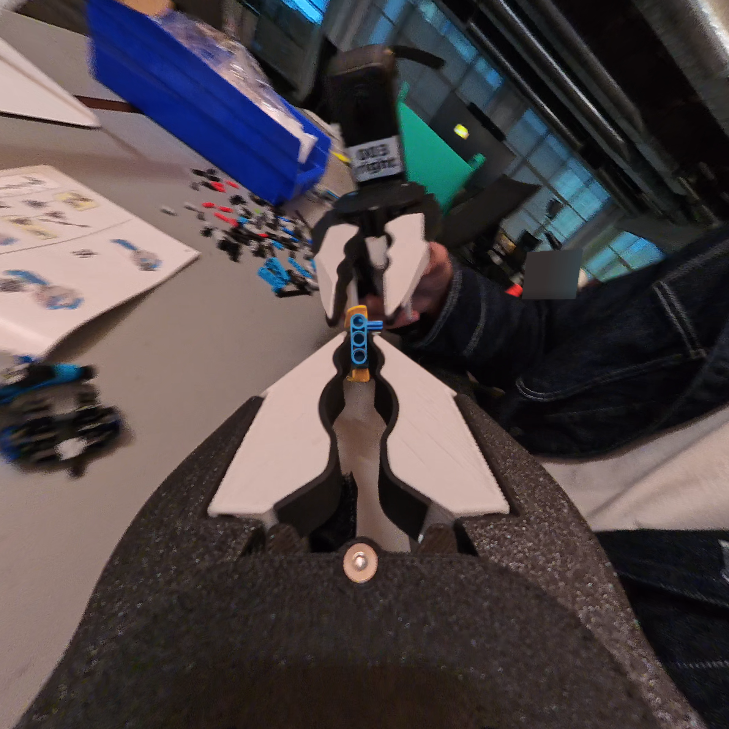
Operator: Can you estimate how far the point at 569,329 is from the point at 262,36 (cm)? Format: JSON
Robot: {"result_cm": 626.0}
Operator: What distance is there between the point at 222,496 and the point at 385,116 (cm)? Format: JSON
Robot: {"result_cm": 25.3}
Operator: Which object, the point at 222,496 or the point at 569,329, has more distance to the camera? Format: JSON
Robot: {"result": "point at 569,329"}
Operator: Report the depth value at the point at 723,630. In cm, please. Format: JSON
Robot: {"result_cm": 18.5}
